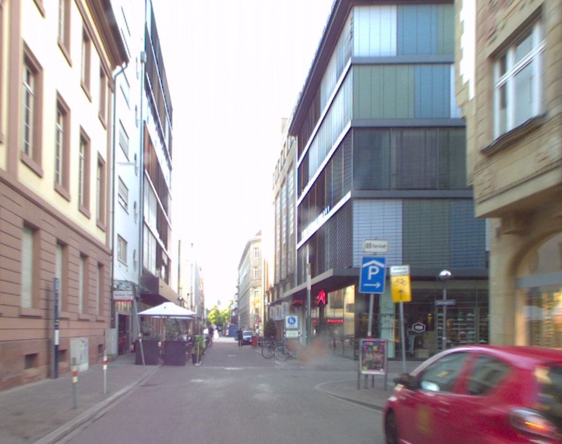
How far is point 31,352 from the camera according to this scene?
12000 mm

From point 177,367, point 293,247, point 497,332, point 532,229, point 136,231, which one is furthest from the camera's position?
point 293,247

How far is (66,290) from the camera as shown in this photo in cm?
1576

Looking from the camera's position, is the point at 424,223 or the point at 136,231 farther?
the point at 136,231

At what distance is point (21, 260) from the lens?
11805mm

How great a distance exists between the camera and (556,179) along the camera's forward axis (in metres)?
10.2

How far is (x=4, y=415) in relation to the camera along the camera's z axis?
7.48 meters

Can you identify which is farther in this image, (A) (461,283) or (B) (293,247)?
(B) (293,247)

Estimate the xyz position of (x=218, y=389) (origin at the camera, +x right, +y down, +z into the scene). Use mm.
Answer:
(-1604, 4187, 12673)

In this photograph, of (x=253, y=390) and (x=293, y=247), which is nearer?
(x=253, y=390)

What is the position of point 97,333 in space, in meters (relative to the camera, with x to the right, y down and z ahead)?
(-7.36, 4.28, 19.40)

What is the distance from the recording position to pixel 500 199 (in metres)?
12.0

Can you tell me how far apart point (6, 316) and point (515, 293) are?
11.5 meters

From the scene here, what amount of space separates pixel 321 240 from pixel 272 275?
31.2 m

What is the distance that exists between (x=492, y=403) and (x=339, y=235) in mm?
23768

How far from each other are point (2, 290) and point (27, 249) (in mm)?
2440

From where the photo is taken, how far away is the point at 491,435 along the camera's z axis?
165 inches

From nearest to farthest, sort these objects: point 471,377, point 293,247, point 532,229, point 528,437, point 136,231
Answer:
point 528,437 < point 471,377 < point 532,229 < point 136,231 < point 293,247

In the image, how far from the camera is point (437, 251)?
2556 cm

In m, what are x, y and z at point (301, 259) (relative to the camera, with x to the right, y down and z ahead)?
(1.24, 2.95, 40.10)

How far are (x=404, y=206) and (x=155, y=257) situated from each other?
1918cm

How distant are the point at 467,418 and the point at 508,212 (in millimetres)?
8365

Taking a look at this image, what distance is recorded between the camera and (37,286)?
13085mm
